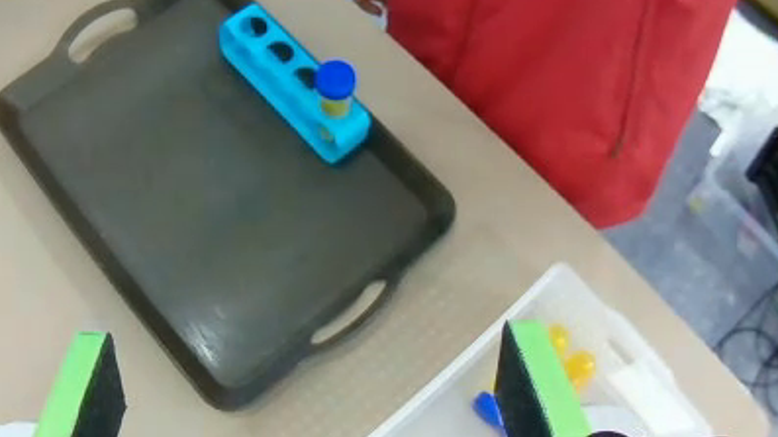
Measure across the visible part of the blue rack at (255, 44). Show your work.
Physical size: about 17.5 cm
Opposite edges: (228, 18), (356, 145)
Size in pixels = sqrt((356 - 228)^2 + (145 - 18)^2) = 180 px
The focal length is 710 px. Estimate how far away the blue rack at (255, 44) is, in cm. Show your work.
Distance from the camera = focal length * physical size / size in pixels = 710 * 17.5 / 180 = 69.0 cm
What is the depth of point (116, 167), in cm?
66.5
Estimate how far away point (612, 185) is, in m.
0.704
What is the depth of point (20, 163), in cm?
66.9
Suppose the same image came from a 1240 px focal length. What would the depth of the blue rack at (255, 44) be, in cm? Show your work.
Distance from the camera = focal length * physical size / size in pixels = 1240 * 17.5 / 180 = 120.6 cm
